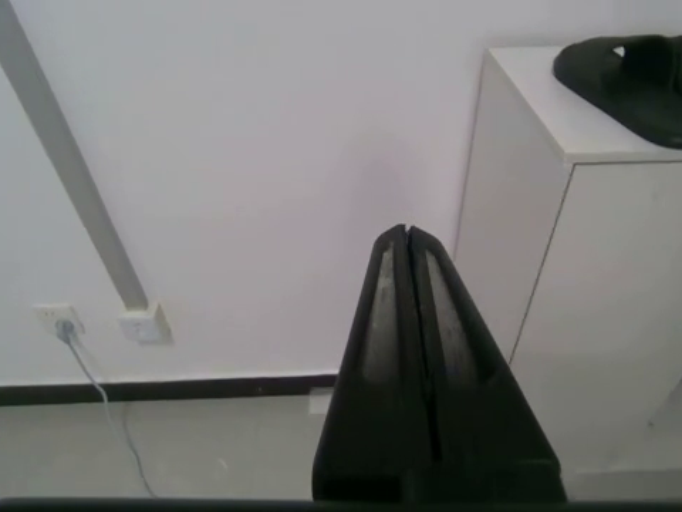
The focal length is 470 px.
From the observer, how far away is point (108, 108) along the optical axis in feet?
2.248

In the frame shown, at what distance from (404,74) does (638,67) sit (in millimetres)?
300

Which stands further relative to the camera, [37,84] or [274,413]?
[274,413]

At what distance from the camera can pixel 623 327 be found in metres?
0.569

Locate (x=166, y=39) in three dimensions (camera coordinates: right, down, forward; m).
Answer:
(-0.232, -0.289, 0.630)

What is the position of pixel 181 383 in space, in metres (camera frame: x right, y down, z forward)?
(-0.369, 0.294, 1.080)

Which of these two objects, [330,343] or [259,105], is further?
[330,343]

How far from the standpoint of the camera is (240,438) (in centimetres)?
106.1

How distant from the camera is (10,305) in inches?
36.26

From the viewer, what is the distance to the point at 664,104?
1.437 ft

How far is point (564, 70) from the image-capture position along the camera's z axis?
515 millimetres

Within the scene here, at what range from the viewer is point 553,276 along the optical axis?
0.496m

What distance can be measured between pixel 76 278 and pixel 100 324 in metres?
0.129

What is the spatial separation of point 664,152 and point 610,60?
0.176 m

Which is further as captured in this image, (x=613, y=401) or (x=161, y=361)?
(x=161, y=361)

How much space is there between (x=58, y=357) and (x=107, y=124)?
590mm

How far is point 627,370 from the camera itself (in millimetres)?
636

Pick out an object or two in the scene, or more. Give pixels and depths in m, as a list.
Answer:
- cabinet (598,285): 0.511 m
